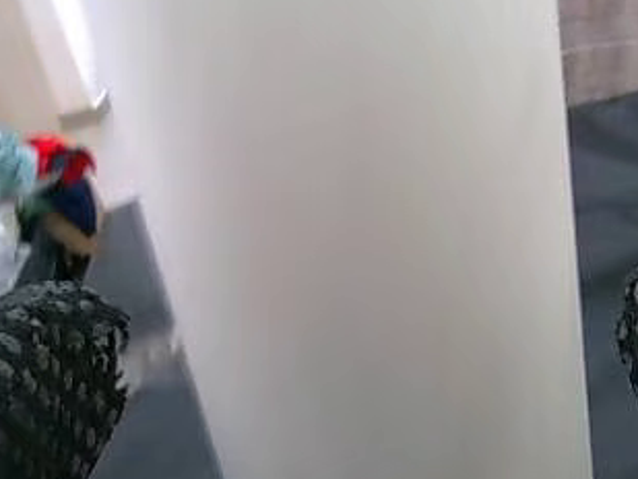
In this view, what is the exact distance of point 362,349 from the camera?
8.3cm

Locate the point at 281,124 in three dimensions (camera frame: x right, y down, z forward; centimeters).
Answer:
(-0.4, -1.0, 7.6)

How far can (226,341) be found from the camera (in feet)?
0.296

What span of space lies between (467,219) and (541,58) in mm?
18

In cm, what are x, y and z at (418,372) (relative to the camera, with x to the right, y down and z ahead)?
(1.0, 1.3, 8.5)

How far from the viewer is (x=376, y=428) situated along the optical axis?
0.086 m

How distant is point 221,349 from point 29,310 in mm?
21

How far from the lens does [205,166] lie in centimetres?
8.1

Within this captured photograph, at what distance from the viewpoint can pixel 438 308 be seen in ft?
0.274

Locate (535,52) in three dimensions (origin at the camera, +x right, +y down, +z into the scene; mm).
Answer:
(21, -18, 84)

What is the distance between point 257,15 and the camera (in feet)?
0.240

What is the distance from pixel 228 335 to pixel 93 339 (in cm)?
1.6

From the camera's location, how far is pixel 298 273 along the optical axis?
8.2 centimetres

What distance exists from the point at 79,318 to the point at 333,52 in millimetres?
41

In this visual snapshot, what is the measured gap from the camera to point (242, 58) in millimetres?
75

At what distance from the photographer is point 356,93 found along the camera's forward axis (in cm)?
7.5
